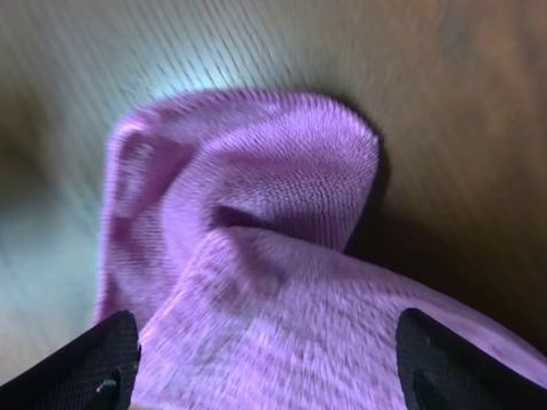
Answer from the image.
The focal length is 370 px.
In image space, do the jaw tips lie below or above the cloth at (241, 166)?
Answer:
below
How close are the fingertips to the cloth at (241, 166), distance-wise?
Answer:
approximately 3.0 in
